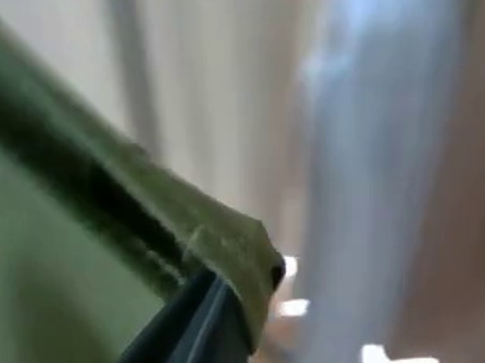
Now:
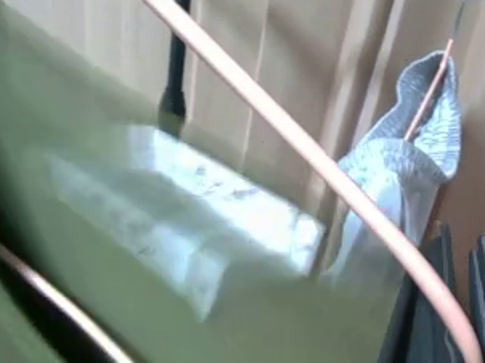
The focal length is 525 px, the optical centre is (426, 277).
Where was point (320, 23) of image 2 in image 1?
out of view
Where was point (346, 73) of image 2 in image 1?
out of view
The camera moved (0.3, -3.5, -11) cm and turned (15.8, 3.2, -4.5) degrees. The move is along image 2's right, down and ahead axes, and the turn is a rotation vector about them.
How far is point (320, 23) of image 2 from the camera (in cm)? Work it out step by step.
Match in image 1: out of view, so can't triangulate
Depth by eye: about 72.8 cm
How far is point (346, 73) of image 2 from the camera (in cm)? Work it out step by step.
Match in image 1: out of view, so can't triangulate
Depth by eye: about 77.0 cm
